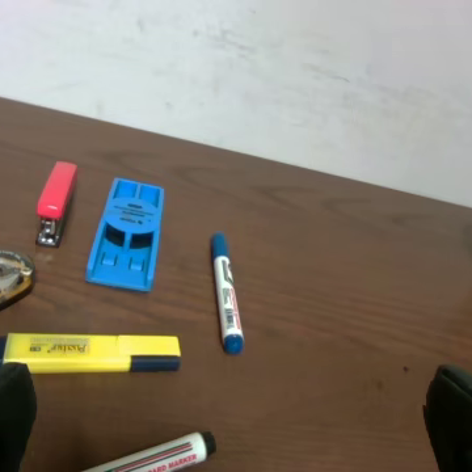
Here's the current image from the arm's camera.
Give the lateral move that would center the gripper on the white marker at (185, 451). Measure in centimetres. Tell me briefly.

From here, 2.3 cm left.

How deep is the white marker at (185, 451) relative to the fingertips, in the gripper's pointing direction in centimetres? Tell me briefly.

Roughly 8.8 cm ahead of the tips.

Project the fingertip-to-whiteboard marker at (226, 293) vector onto the approach axis: how long is it in centimetres? Tell me briefly.

22.4 cm forward.

Self-check: in my camera frame, up or down to aim at the white marker at (185, 451)? Tell me briefly.

Down.

